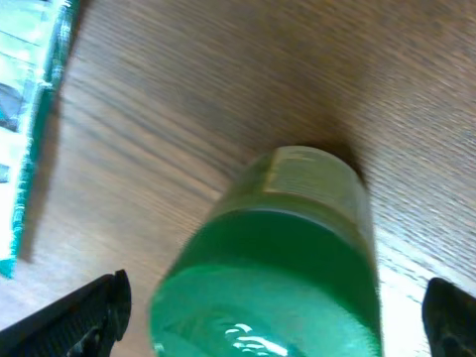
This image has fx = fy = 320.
1. How much should the end effector move right or left, up or down, and forward or back to get to the green bottle (centimeters)?
right by 0.0 cm, then up by 1.6 cm, then back by 1.5 cm
